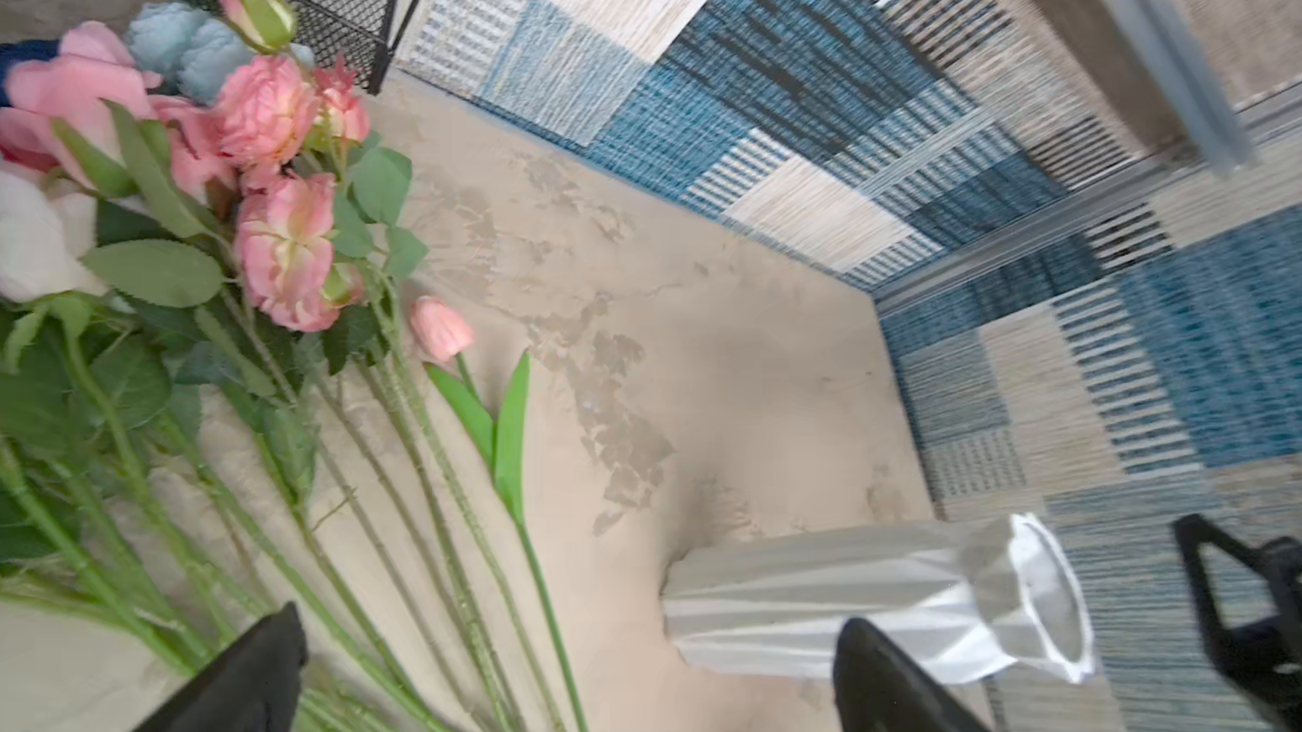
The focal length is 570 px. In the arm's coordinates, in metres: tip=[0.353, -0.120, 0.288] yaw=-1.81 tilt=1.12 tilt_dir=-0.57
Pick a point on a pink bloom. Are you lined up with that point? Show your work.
Pink bloom: at (283, 224)
Where the gripper would land if it went straight down: (275, 684)
Offset right in the image ≈ -0.061 m
Offset up in the image ≈ 0.174 m
Image right, in the arm's axes = (cos(yaw), sin(yaw)) = (cos(-1.81), sin(-1.81)) = (-0.237, -0.972)
Image up, in the arm's axes = (-sin(yaw), cos(yaw)) = (0.972, -0.237)
Move = offset right · image right + offset up · image up = -0.061 · (-0.237, -0.972) + 0.174 · (0.972, -0.237) = (0.184, 0.018) m
New position = tip + move = (0.353, -0.120) + (0.184, 0.018) = (0.537, -0.102) m
Length of the move = √(0.184² + 0.018²) = 0.185 m
Lined up (within 0.02 m)? 0.185 ≥ 0.02, so no
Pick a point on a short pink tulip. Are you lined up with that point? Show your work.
Short pink tulip: at (445, 336)
Where the gripper would land if it went straight down: (275, 684)
Offset right in the image ≈ 0.050 m
Offset up in the image ≈ 0.189 m
Image right, in the arm's axes = (cos(yaw), sin(yaw)) = (cos(-1.81), sin(-1.81)) = (-0.237, -0.972)
Image up, in the arm's axes = (-sin(yaw), cos(yaw)) = (0.972, -0.237)
Move = offset right · image right + offset up · image up = 0.050 · (-0.237, -0.972) + 0.189 · (0.972, -0.237) = (0.172, -0.093) m
New position = tip + move = (0.353, -0.120) + (0.172, -0.093) = (0.525, -0.213) m
Length of the move = √(0.172² + (-0.093)²) = 0.196 m
Lined up (within 0.02 m)? 0.196 ≥ 0.02, so no
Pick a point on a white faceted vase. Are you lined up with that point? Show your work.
White faceted vase: at (972, 592)
Where the gripper would land if it went straight down: (275, 684)
Offset right in the image ≈ 0.275 m
Offset up in the image ≈ 0.037 m
Image right, in the arm's axes = (cos(yaw), sin(yaw)) = (cos(-1.81), sin(-1.81)) = (-0.237, -0.972)
Image up, in the arm's axes = (-sin(yaw), cos(yaw)) = (0.972, -0.237)
Move = offset right · image right + offset up · image up = 0.275 · (-0.237, -0.972) + 0.037 · (0.972, -0.237) = (-0.029, -0.276) m
New position = tip + move = (0.353, -0.120) + (-0.029, -0.276) = (0.324, -0.396) m
Length of the move = √((-0.029)² + (-0.276)²) = 0.278 m
Lined up (within 0.02 m)? 0.278 ≥ 0.02, so no
